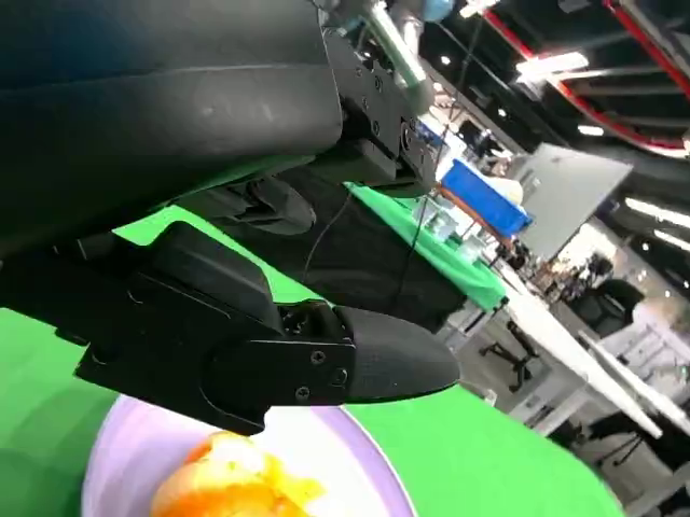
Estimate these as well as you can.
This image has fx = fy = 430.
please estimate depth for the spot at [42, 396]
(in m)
0.205 m.
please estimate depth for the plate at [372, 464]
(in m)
0.293 m.
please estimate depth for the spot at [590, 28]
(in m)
4.820 m.
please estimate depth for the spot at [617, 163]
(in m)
1.210 m.
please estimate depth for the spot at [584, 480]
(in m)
0.591 m.
